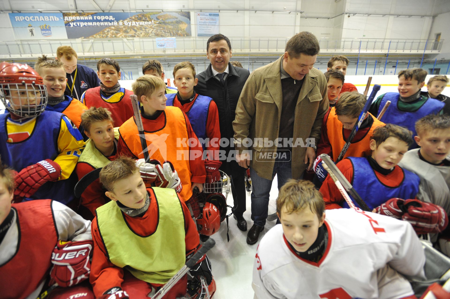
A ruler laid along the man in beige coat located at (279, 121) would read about 1.65 m.
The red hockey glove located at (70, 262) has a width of 0.20 m.
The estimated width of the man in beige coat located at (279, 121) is 0.64 m.
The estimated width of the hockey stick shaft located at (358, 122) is 0.03 m.
